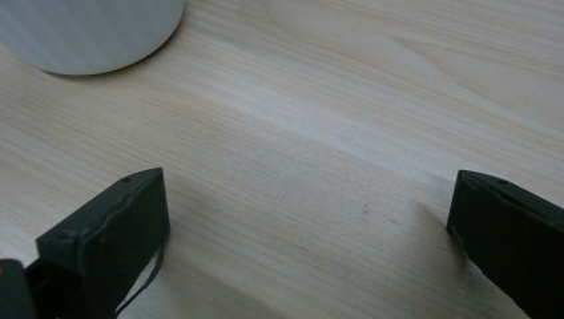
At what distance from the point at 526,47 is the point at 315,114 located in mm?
111

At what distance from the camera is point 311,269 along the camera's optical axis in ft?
0.302

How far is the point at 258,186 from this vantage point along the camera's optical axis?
10.5cm

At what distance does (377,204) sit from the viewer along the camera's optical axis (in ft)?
0.335

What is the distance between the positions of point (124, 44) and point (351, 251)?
11.8cm

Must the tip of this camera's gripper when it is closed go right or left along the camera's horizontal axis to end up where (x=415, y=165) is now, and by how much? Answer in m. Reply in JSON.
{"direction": "right", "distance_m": 0.042}

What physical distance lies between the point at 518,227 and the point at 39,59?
0.166 meters

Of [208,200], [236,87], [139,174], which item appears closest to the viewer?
[139,174]

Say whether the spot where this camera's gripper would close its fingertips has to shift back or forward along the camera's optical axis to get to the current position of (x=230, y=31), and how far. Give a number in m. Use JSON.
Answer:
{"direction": "forward", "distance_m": 0.029}

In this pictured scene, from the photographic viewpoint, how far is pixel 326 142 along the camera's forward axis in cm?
11.3

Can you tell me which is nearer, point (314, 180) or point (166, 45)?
point (314, 180)

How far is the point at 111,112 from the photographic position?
119mm

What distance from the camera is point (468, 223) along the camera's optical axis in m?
0.077

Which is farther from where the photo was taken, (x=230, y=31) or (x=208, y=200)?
(x=230, y=31)

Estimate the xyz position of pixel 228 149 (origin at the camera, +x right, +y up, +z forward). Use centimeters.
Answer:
(-2.1, 0.4, 11.2)

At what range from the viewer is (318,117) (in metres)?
0.119

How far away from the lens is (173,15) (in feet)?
0.426

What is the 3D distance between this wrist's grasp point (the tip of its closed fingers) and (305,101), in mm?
32

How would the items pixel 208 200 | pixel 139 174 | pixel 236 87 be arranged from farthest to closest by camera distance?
pixel 236 87
pixel 208 200
pixel 139 174

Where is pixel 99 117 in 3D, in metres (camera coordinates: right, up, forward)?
(-0.075, 0.017, 0.118)

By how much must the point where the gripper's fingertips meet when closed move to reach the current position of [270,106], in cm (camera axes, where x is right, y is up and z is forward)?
(-1.3, 2.8, 0.8)

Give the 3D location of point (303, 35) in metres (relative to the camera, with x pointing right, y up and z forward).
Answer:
(0.011, 0.060, 0.141)

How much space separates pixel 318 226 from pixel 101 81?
0.112m

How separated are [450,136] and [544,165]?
0.035 m

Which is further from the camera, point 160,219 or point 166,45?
point 166,45

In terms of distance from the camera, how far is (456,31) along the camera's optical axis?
14.3 centimetres

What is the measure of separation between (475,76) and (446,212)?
70 mm
